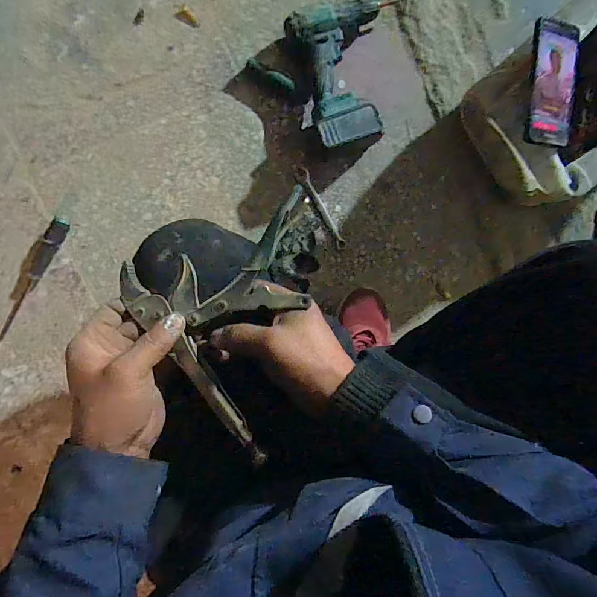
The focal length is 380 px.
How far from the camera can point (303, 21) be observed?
622 mm

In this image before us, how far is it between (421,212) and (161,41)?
0.54 m

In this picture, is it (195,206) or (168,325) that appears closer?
(168,325)

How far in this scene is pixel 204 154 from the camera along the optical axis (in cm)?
67.6

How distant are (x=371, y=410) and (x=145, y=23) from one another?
0.73 m

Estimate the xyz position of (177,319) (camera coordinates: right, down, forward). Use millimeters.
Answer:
(-109, 19, 346)

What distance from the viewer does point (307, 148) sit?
0.68m

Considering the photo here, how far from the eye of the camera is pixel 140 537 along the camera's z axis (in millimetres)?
313

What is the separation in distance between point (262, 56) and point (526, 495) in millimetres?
717

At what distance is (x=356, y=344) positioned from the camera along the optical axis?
64.6 centimetres

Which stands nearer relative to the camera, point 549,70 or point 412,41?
point 549,70

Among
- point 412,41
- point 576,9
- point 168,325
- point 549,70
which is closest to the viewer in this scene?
point 168,325

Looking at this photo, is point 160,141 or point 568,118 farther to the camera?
point 160,141

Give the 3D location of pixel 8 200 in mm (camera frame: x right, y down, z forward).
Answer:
(-501, -170, 670)

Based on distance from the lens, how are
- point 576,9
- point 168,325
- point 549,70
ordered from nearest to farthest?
point 168,325 → point 549,70 → point 576,9

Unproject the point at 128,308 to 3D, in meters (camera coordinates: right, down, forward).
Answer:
(-0.159, 0.009, 0.360)

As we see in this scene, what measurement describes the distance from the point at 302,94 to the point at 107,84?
0.33 metres

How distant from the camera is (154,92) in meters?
0.67

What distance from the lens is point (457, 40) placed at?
68.1 cm

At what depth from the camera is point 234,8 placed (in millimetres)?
655

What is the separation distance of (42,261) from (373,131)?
24.09 inches

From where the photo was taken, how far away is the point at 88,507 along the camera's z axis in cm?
28.2

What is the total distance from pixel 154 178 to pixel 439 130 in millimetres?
518
